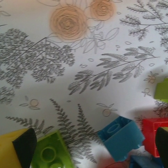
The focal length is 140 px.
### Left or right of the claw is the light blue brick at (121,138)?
right

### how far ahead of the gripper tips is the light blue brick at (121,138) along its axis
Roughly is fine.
1 cm

